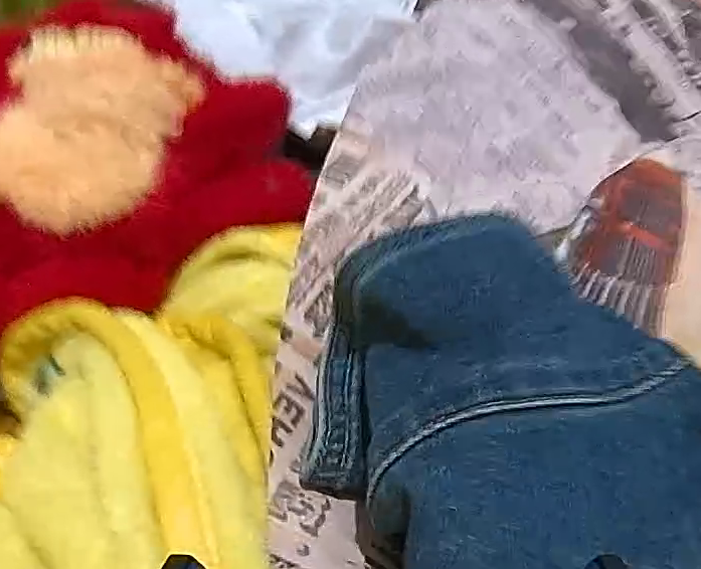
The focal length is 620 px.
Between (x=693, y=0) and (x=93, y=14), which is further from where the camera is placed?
(x=693, y=0)

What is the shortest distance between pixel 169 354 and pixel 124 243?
0.10 m

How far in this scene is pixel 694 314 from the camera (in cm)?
24.4

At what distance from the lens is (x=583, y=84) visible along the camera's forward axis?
1.258 feet

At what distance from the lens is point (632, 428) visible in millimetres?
138

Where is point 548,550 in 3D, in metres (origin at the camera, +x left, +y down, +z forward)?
(-0.042, 0.055, 0.116)

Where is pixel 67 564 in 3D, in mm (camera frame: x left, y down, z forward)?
(76, 69, 138)

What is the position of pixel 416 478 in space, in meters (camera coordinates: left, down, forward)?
(-0.015, 0.044, 0.135)

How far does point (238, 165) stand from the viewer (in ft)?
1.21

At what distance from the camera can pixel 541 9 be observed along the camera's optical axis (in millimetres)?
429

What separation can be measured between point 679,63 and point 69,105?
432 mm

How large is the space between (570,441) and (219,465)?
0.10m

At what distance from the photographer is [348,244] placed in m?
0.27

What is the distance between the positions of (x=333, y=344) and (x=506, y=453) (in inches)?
3.07

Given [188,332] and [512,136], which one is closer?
[188,332]

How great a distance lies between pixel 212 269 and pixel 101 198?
70 mm

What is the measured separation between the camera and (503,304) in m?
0.17

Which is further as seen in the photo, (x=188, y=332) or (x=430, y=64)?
(x=430, y=64)

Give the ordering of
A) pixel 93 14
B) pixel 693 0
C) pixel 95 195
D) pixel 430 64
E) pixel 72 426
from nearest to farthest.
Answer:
1. pixel 72 426
2. pixel 95 195
3. pixel 93 14
4. pixel 430 64
5. pixel 693 0

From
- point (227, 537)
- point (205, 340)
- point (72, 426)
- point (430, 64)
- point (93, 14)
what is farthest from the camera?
point (430, 64)

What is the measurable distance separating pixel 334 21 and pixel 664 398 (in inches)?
15.72

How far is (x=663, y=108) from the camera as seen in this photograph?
391 mm

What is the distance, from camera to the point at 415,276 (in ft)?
0.57
